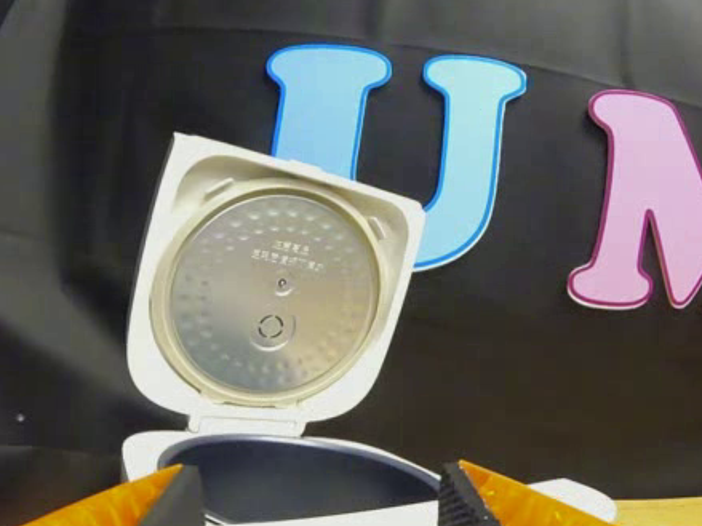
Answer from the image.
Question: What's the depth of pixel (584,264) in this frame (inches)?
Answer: 23.4 inches

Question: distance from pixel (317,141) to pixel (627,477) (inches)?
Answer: 27.8 inches

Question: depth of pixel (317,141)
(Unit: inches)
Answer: 24.9 inches

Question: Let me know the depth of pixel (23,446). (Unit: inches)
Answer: 23.2 inches

